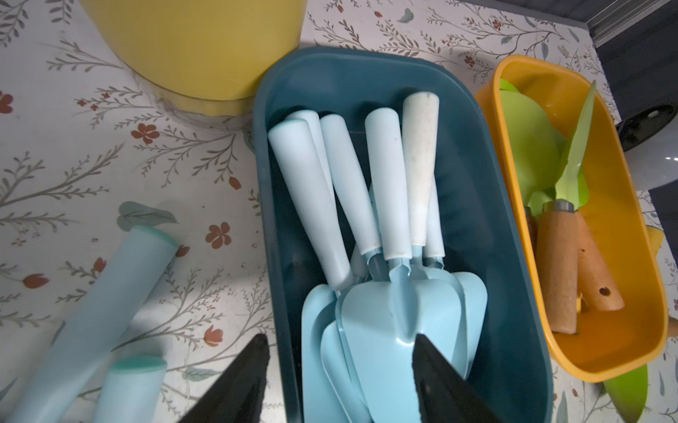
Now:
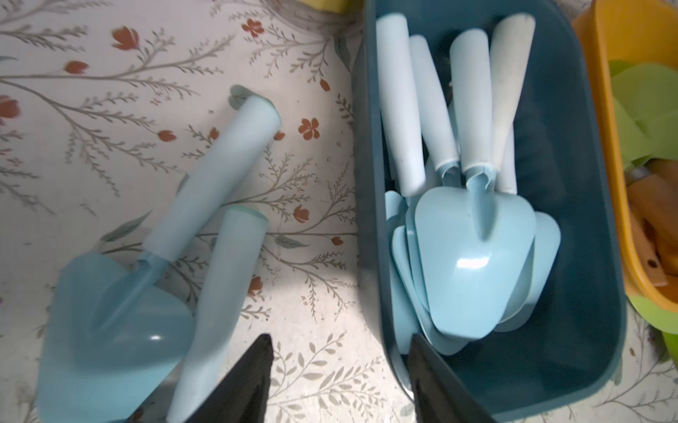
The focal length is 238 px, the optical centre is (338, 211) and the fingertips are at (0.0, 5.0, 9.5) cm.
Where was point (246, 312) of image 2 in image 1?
out of view
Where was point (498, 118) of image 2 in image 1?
[415, 197]
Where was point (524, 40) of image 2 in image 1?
[430, 117]
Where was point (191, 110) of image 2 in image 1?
[69, 243]
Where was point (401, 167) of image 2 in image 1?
[324, 260]
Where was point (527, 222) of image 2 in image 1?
[451, 308]
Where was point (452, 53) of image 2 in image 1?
[367, 129]
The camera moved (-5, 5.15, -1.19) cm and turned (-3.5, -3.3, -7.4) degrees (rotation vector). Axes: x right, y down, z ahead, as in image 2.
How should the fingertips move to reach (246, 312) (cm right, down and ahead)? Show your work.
Same point in image 1: out of view, so can't triangulate
Estimated depth ≈ 15.0 cm
Right of the camera ≈ -5.8 cm
Down from the camera ≈ 6.0 cm
Offset = (right, down, depth) - fingertips = (-5.8, 6.0, 15.0) - (0.0, 5.0, 9.5) = (-5.8, 1.0, 5.5) cm
Would closing now pinch that exact spot? no
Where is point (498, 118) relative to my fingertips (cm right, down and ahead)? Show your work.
Same point in image 1: (415, 197)
Lens distortion: small
Corrected for the turn = (415, 197) rotated by (3.5, 3.3, 7.4) degrees = (433, 193)
Disparity in y = 193 - 118 = 75 px
Pixels from centre = 193 - 211 = -18 px
Depth = (focal length × move down - pixels from centre × move ahead) / disparity = (238 × 5.15 - (-18) × (-1.19)) / 75 = (1225.7 - 21.42) / 75 = 1204.28 / 75 = 16.1 cm
Right of the camera ≈ 10.9 cm
Down from the camera ≈ -5.9 cm
Offset = (right, down, depth) - fingertips = (10.9, -5.9, 16.1) - (0.0, 5.0, 9.5) = (10.9, -10.9, 6.6) cm
Would closing now pinch that exact spot? no
